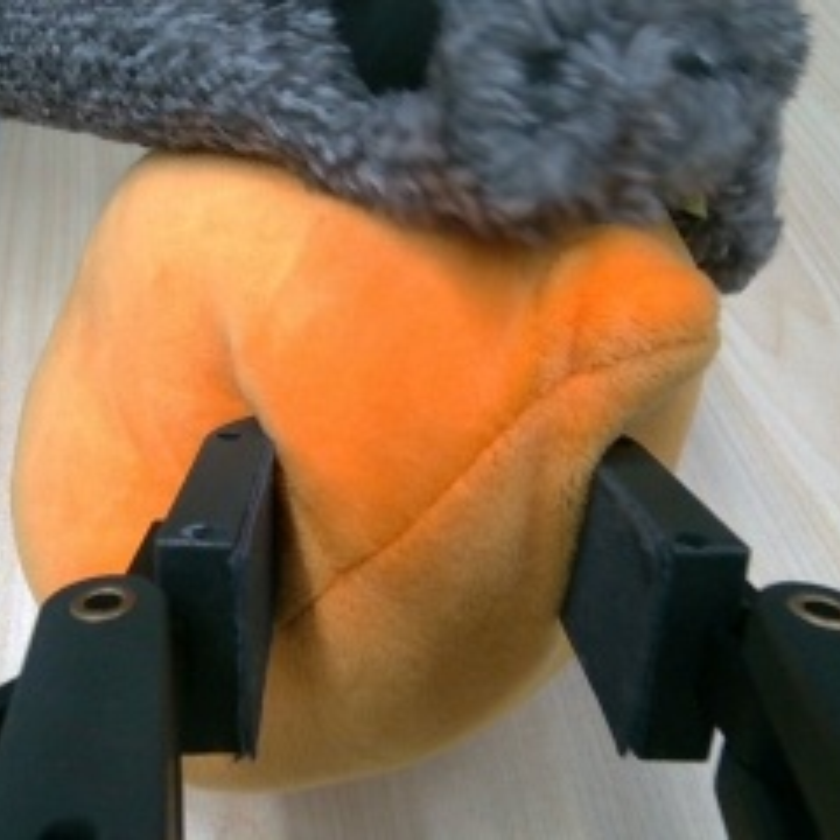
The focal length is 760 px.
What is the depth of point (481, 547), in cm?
8.4
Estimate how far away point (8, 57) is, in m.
0.120
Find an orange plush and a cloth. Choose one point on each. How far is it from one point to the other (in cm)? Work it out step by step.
Orange plush: pixel (421, 351), depth ≈ 8.2 cm
Cloth: pixel (299, 71), depth ≈ 10.3 cm
Offset in the image plane ≈ 4.2 cm
Depth offset = 10.3 - 8.2 = 2.1 cm
Straight-line distance = √(offset in the image plane² + depth offset²) = √(4.2² + 2.1²) = 4.7 cm
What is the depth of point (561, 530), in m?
0.086
